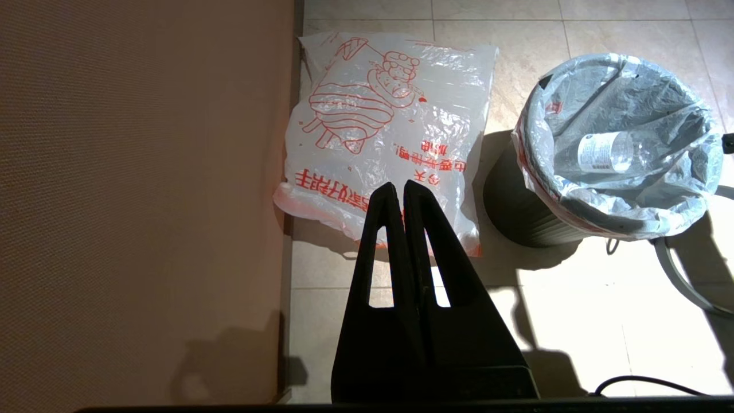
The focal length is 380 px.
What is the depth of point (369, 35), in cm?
77.2
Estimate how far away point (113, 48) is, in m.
0.223
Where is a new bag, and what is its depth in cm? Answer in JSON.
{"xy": [385, 125], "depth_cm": 68.5}
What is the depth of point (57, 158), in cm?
18.8
